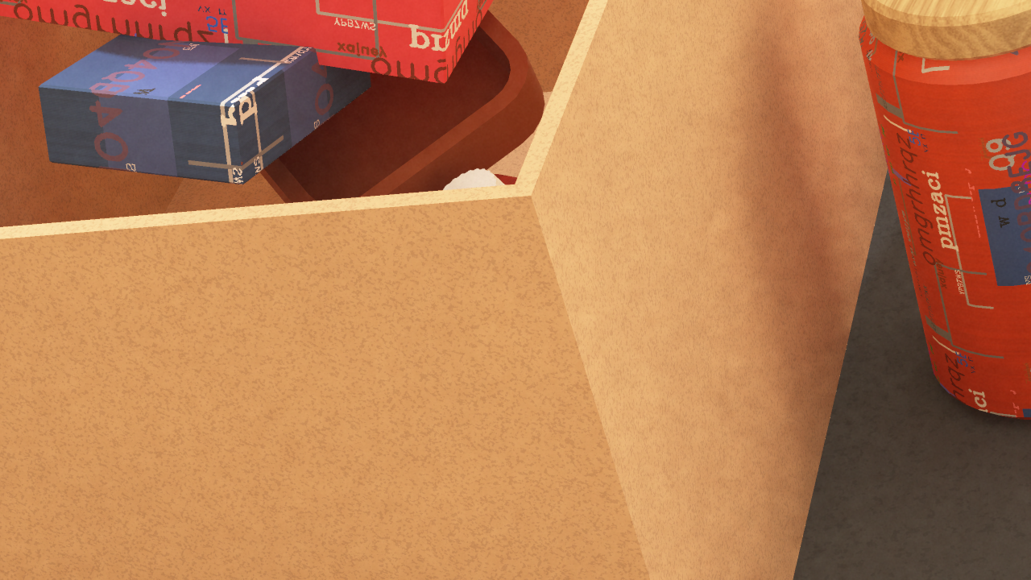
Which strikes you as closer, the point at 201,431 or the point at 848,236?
the point at 201,431

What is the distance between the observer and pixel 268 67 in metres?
0.915

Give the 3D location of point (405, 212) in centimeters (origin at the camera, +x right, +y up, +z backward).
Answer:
(-2.6, 1.8, -66.6)

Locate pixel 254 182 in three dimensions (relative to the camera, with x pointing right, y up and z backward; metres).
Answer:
(-0.104, 0.043, -1.126)

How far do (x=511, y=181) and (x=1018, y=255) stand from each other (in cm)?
20.0

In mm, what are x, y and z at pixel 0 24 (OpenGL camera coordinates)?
(-186, 96, -1013)

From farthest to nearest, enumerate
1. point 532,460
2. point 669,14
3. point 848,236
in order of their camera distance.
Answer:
point 848,236, point 669,14, point 532,460

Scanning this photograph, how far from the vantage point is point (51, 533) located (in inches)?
30.06

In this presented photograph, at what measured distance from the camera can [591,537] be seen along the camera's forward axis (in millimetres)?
717

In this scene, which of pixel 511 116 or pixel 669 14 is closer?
pixel 669 14

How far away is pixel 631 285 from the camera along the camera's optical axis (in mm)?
722

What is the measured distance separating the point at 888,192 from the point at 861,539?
187 millimetres

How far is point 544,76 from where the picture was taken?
44.09 inches

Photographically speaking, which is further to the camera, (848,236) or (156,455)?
(848,236)

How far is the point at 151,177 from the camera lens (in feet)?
3.663

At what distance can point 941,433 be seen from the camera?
35.18 inches

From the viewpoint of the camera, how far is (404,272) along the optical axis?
2.221ft

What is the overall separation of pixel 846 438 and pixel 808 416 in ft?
0.075

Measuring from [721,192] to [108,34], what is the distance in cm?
36.3

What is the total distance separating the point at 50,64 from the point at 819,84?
0.297 m

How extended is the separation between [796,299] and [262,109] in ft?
0.594

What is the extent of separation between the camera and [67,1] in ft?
3.113

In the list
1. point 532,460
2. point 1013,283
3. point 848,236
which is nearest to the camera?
point 532,460
